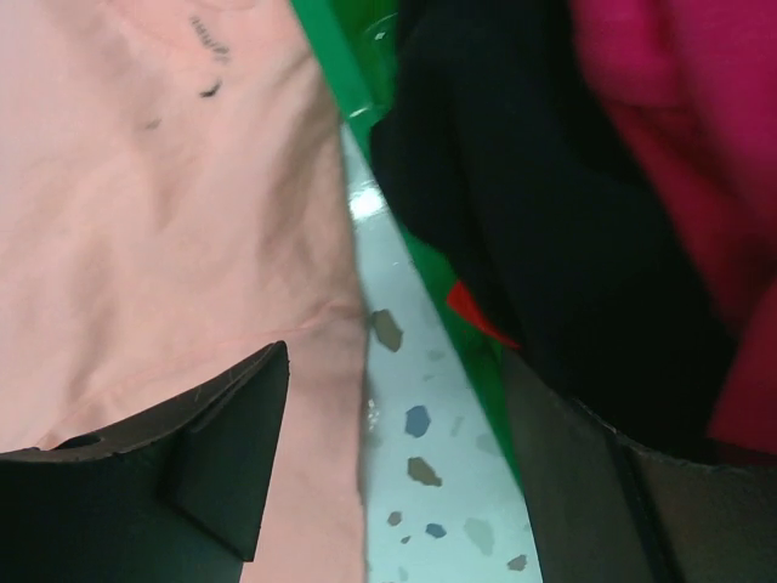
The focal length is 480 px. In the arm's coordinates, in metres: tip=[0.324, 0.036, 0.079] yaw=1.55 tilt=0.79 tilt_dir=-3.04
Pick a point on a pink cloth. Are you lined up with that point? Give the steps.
Pink cloth: at (176, 224)
Where the gripper would land if lowered straight down: (414, 324)
Offset right in the picture ≈ -0.111 m
Offset up in the picture ≈ 0.046 m
Picture right, in the arm's axes = (cos(yaw), sin(yaw)) = (cos(1.55), sin(1.55)) = (0.021, 1.000)
Picture up, in the arm's axes = (-sin(yaw), cos(yaw)) = (-1.000, 0.021)
Move = offset right × picture right + offset up × picture up = -0.111 × (0.021, 1.000) + 0.046 × (-1.000, 0.021) = (-0.048, -0.110) m
Target = tip + move = (0.324, 0.036) + (-0.048, -0.110) = (0.276, -0.074) m
Length of the move = √((-0.048)² + (-0.110)²) = 0.120 m
Lined up (within 0.02 m)? 0.120 ≥ 0.02, so no
